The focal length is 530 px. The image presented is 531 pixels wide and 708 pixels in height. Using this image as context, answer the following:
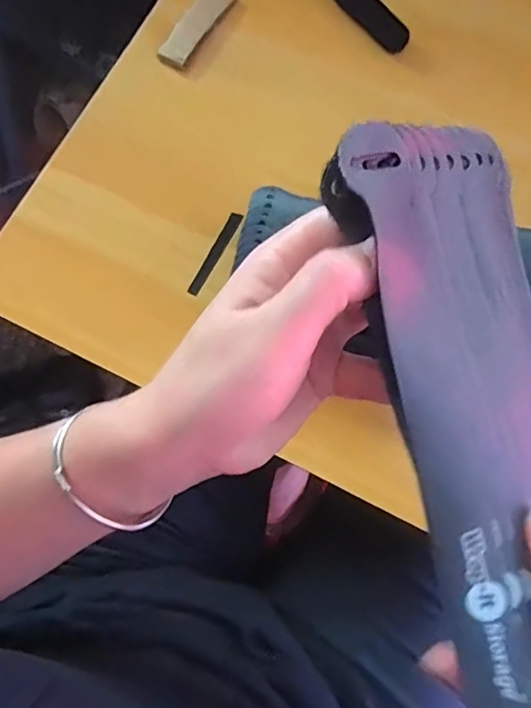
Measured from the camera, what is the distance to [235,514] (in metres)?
0.487

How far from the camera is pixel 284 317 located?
0.172 meters

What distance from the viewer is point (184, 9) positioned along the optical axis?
0.472 metres

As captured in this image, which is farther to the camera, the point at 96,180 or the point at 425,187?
the point at 96,180

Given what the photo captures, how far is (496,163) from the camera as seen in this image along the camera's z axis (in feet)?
0.685

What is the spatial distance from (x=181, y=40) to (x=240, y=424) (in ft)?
1.345

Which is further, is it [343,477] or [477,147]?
[343,477]

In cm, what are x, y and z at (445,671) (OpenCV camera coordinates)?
(6.3, 11.1, 18.1)

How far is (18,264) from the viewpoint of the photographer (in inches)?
16.87

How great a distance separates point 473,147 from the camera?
20.2 cm

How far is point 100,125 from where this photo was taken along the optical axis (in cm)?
44.0

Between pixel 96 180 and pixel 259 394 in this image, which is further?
pixel 96 180

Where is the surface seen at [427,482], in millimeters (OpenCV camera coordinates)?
(54, 43, 174)

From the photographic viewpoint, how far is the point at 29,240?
428 millimetres

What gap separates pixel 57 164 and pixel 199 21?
18.0 cm

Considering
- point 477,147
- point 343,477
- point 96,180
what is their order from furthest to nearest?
point 96,180, point 343,477, point 477,147

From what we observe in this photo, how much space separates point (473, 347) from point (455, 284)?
23 mm

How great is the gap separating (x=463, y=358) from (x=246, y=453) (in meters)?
0.086

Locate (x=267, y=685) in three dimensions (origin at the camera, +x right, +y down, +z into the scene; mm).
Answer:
(1, 199, 314)

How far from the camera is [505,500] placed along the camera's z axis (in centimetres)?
17.5

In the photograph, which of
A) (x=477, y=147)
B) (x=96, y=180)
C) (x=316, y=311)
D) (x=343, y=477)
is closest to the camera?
(x=316, y=311)

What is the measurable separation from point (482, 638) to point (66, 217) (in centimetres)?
41.0

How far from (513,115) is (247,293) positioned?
0.386m
